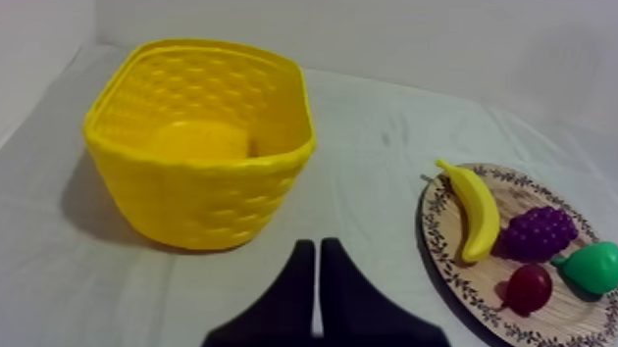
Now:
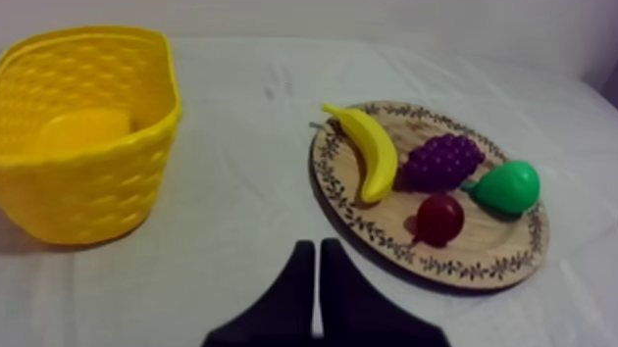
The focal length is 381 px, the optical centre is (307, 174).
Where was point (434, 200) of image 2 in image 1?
[526, 269]
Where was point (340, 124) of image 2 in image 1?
[450, 181]
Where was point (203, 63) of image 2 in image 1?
[324, 97]
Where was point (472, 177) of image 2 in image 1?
[563, 252]
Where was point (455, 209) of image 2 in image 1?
[546, 281]
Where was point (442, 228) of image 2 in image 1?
[530, 298]
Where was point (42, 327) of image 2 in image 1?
[128, 318]
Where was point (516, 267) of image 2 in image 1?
[589, 346]
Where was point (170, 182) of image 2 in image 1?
[282, 208]
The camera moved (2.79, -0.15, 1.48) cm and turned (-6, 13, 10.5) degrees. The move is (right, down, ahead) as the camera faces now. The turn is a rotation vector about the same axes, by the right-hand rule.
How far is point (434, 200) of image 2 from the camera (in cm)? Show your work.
Same point in image 1: (526, 269)
Lens distortion: too large to triangulate
Estimated depth: about 36.9 cm
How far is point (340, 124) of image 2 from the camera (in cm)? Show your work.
Same point in image 1: (450, 181)
Lens distortion: too large to triangulate
Estimated depth: about 48.8 cm
